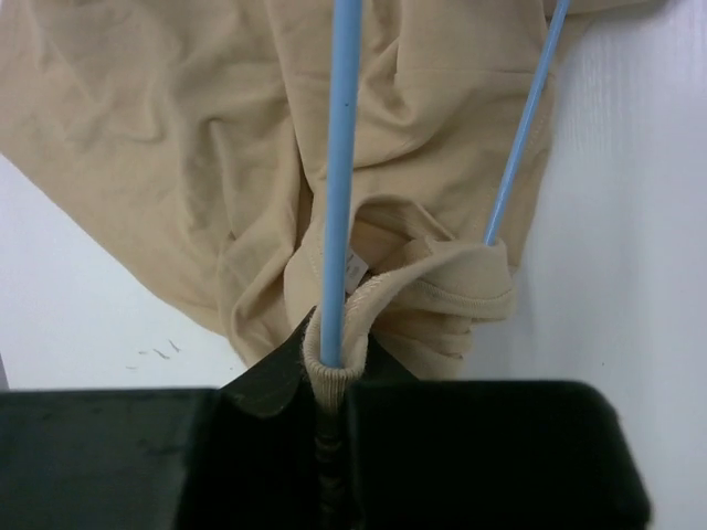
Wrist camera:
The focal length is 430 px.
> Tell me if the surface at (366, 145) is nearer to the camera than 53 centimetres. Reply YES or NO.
YES
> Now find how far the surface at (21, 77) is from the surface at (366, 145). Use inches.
About 12.6 inches
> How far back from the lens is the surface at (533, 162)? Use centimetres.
About 24.0 centimetres
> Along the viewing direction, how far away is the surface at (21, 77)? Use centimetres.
About 35.9 centimetres
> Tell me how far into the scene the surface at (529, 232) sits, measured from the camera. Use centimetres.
About 25.8 centimetres
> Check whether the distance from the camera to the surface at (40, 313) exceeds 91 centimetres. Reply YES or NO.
NO
